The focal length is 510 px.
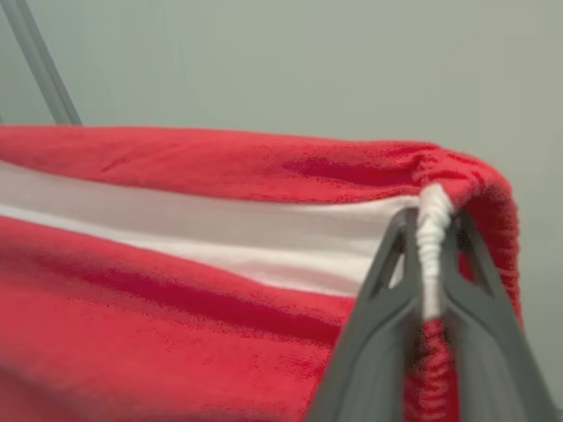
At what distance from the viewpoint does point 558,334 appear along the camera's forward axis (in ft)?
2.17

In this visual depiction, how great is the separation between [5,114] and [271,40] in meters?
0.50

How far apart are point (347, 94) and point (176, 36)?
0.30 metres

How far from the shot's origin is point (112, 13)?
2.843 ft

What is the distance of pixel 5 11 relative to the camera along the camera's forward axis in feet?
3.06

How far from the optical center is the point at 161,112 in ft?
3.02

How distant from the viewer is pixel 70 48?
3.195ft

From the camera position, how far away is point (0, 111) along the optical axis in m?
0.95

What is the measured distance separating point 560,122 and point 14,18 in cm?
88.9

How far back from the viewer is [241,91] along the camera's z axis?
0.79m

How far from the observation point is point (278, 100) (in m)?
0.75

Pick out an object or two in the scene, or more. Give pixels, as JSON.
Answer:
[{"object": "garment", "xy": [65, 327]}]

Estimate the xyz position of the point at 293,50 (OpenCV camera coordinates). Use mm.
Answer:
(17, -218, 694)

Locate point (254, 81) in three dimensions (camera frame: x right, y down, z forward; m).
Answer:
(-0.037, -0.190, 0.766)
